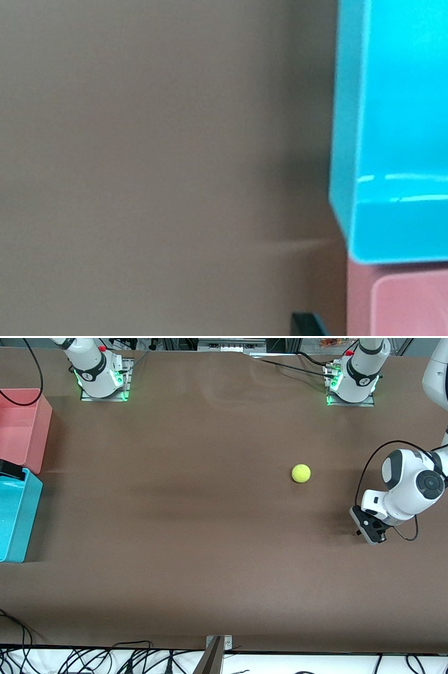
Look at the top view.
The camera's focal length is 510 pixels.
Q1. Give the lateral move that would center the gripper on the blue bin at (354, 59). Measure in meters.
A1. right 0.153m

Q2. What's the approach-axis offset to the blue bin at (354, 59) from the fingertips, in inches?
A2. around 10.0in

